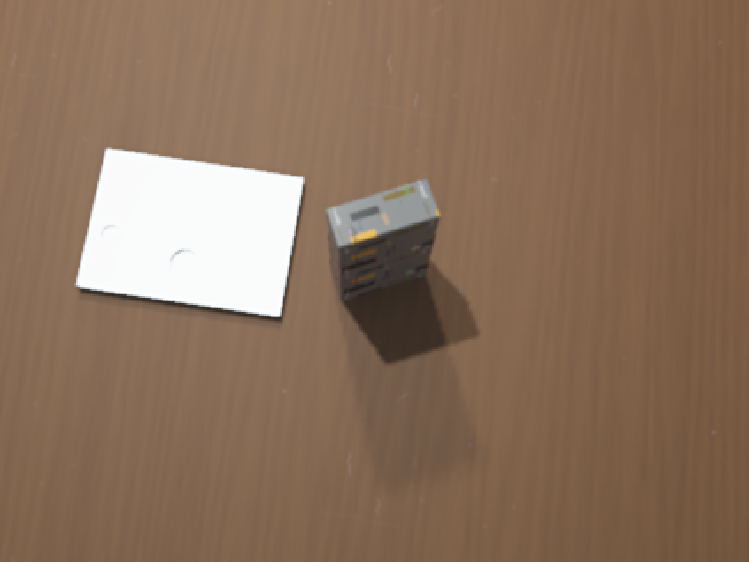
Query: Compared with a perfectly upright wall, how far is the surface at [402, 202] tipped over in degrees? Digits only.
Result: 90
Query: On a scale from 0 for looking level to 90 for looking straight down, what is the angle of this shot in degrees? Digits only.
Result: 74
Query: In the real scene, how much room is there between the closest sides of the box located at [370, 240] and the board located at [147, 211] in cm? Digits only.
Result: 3
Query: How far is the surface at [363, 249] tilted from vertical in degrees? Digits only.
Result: 1
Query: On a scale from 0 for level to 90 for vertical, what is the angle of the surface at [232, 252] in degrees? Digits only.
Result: 0
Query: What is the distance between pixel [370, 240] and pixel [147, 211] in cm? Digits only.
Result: 23
